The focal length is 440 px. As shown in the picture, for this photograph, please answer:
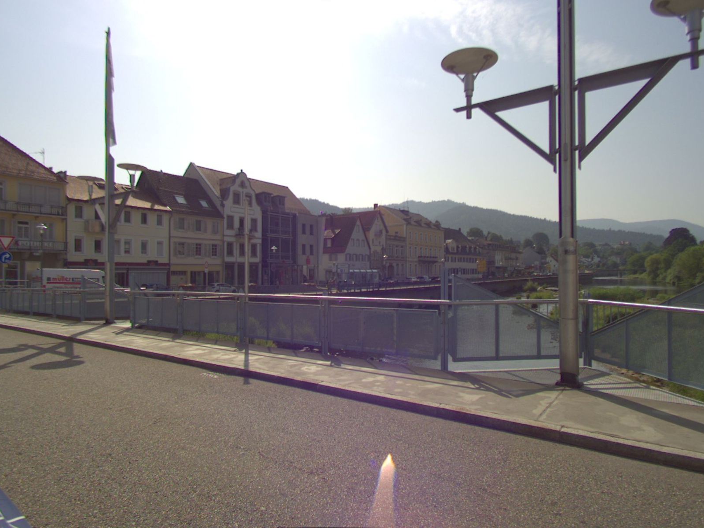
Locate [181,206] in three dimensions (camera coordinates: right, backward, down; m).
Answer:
(-20.40, -51.24, -6.62)

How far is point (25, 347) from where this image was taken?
9.12 metres

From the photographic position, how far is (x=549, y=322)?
669 cm

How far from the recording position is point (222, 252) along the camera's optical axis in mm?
55444

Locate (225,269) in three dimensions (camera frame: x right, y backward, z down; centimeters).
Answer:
(-1658, -5637, 74)

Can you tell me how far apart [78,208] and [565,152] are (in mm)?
45822

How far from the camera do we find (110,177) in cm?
1277

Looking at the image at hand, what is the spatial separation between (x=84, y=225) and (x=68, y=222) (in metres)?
1.42

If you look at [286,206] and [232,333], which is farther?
[286,206]

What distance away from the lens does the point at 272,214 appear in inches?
2568

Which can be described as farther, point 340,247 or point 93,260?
point 340,247

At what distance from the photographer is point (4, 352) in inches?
342

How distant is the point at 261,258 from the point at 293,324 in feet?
179

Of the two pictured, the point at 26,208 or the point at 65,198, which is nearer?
the point at 26,208

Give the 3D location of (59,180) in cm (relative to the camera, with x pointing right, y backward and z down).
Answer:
(-2709, -3920, -754)

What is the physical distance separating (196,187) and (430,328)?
184 ft

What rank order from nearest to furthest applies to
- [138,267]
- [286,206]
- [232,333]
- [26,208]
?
1. [232,333]
2. [26,208]
3. [138,267]
4. [286,206]

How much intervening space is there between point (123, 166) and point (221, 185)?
163ft

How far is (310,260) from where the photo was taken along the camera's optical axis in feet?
233

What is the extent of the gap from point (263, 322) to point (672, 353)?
21.2 feet

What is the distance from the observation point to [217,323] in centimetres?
956

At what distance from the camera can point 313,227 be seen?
71.8m

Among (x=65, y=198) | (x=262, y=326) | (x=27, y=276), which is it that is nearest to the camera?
(x=262, y=326)
